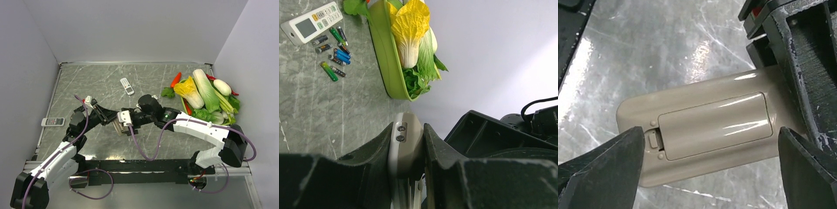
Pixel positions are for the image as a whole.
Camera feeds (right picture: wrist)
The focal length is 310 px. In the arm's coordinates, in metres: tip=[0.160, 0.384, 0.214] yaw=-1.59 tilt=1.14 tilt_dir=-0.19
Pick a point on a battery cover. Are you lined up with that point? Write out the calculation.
Battery cover: at (714, 125)
Where the gripper would land if lowered straight down: (706, 137)
Gap right in the picture ≈ 0.004 m
Gap up in the picture ≈ 0.006 m
Picture right, in the arm's axes = (cos(yaw), sin(yaw)) = (cos(-1.59), sin(-1.59)) = (-0.019, -1.000)
Picture up, in the arm's axes = (-sin(yaw), cos(yaw)) = (1.000, -0.019)
Move = gap right * picture right + gap up * picture up = 0.004 * (-0.019, -1.000) + 0.006 * (1.000, -0.019) = (0.006, -0.004) m
Target = tip + move = (0.160, 0.384) + (0.006, -0.004) = (0.166, 0.380) m
Length of the move = sqrt(0.006^2 + (-0.004)^2) = 0.007 m
Lined up (within 0.02 m)? 0.007 < 0.02, so yes
